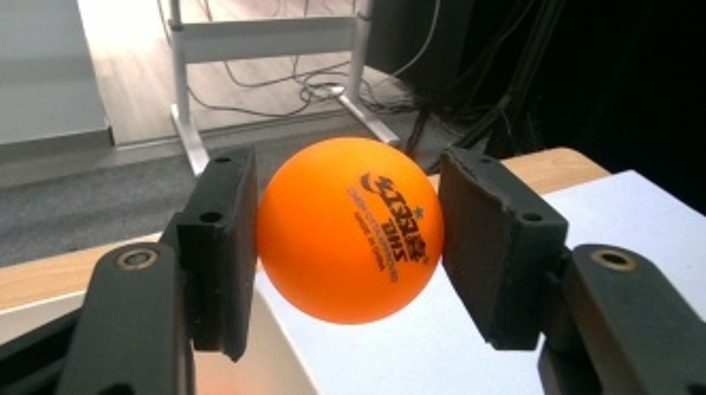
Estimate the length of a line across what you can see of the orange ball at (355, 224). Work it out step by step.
Real size: about 4.4 cm
Opposite edges: (283, 296), (416, 164)
Apparent size = sqrt((416 - 283)^2 + (296 - 164)^2) = 187 px
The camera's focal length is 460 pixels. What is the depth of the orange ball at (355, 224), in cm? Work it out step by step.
Distance from the camera = focal length * real size / apparent size = 460 * 4.4 / 187 = 10.8 cm
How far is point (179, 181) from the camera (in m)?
1.611
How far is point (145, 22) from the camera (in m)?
2.721
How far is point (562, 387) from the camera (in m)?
0.076
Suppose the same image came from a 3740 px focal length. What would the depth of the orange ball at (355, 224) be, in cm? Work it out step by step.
Distance from the camera = focal length * real size / apparent size = 3740 * 4.4 / 187 = 88.0 cm
